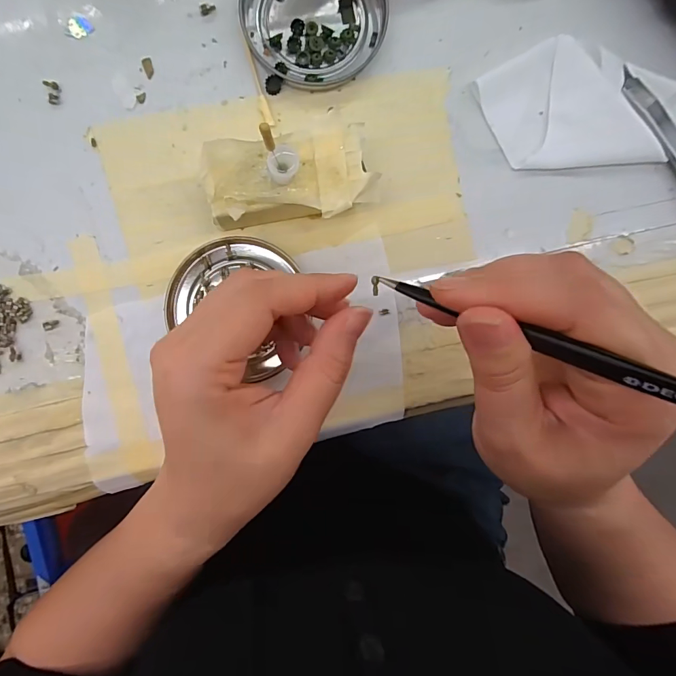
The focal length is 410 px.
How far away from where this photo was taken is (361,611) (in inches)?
7.72

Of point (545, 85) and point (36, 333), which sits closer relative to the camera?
point (36, 333)

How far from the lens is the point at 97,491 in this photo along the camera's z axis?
0.230 meters

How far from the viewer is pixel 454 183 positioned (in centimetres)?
24.3

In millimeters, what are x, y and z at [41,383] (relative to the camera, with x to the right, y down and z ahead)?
(-171, 26, 218)

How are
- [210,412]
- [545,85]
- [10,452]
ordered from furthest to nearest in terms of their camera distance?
1. [545,85]
2. [10,452]
3. [210,412]

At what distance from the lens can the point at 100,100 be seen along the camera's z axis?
21.4 centimetres

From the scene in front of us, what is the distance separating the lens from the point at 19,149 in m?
0.209

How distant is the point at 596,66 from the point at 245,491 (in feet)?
0.961

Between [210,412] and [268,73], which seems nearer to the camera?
[210,412]

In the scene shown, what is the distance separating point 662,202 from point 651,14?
10.2cm

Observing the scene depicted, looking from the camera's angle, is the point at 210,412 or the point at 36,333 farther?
the point at 36,333

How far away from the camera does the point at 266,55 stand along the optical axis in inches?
8.77

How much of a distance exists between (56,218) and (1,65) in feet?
0.284

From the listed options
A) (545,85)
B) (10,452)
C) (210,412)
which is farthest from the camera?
(545,85)

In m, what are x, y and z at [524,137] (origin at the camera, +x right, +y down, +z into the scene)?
(0.105, -0.115, 0.244)

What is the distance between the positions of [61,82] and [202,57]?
8.0 cm

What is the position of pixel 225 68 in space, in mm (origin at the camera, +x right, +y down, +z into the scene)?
(-65, -153, 223)

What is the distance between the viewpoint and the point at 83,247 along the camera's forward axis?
21.8cm

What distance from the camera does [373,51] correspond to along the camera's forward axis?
0.231 m

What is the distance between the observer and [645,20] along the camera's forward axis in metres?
0.243

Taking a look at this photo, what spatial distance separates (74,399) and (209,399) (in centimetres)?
12.8

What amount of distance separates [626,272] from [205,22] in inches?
11.04
